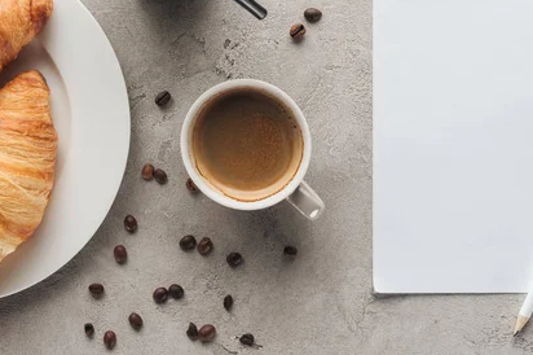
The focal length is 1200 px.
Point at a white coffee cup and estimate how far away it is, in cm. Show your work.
Pixel: (290, 189)
Endpoints: (195, 101), (320, 215)
Size in the image = √((320 − 195)² + (215 − 101)²) = 169 px
Actual size ≈ 10.5 cm
Depth = focal length × actual size / size in the image = 1200 × 10.5 / 169 = 74.6 cm
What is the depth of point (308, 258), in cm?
78.7
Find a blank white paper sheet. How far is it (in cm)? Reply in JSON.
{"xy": [484, 127], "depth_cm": 78.2}
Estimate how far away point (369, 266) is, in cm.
78.3
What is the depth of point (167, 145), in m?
0.783
